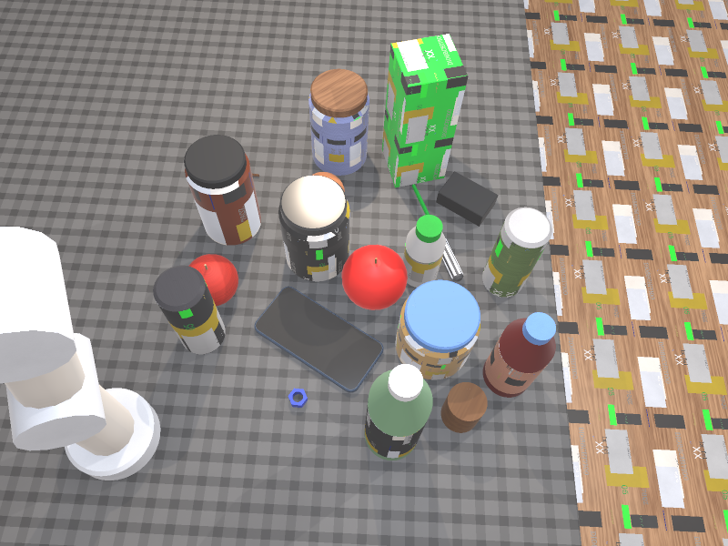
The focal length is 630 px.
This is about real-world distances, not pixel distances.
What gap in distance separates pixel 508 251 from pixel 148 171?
0.504m

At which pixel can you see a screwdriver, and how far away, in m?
(449, 253), 0.811 m

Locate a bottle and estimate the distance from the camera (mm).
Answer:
[424,250], 728 mm

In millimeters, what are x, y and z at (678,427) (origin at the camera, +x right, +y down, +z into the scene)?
(719, 353, 1439)

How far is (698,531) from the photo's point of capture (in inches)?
52.62

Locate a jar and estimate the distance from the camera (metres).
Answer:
[315,227], 0.694 metres

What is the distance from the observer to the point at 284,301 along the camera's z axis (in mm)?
780

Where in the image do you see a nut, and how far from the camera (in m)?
(296, 392), 0.728 m

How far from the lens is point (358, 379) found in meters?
0.736

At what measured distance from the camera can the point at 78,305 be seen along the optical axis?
0.779 metres

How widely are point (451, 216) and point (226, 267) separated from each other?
310 millimetres

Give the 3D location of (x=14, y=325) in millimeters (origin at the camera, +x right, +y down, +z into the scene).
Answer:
(-210, 31, 378)

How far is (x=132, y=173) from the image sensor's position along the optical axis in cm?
87.3

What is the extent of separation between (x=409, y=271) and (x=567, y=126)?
1269 mm

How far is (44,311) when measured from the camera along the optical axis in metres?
0.395

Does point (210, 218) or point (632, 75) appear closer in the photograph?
point (210, 218)

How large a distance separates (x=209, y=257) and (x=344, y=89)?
26.4cm

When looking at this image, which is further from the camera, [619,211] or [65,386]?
[619,211]

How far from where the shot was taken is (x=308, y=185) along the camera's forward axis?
720 mm

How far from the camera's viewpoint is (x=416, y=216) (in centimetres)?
85.3
